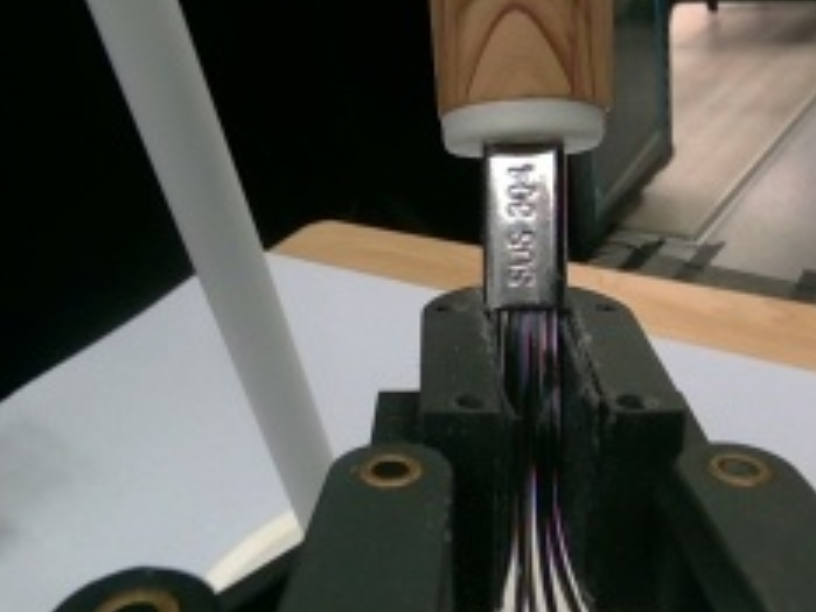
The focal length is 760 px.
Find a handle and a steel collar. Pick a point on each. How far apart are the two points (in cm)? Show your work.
Handle: at (520, 5), depth ≈ 9.5 cm
Steel collar: at (527, 229), depth ≈ 9.8 cm
Offset across the image ≈ 2.8 cm
Depth offset = 9.8 - 9.5 = 0.3 cm
Total distance = √(offset across the image² + depth offset²) = √(2.8² + 0.3²) = 2.8 cm
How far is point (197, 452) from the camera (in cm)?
46.5
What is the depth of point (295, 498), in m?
0.268
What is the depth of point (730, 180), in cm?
226.9
